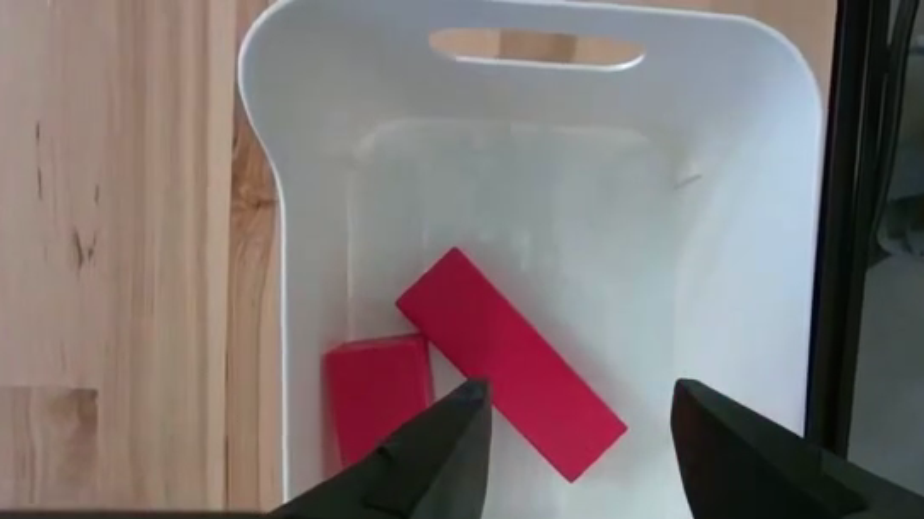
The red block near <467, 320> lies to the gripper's left.
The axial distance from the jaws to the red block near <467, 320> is 8 centimeters.
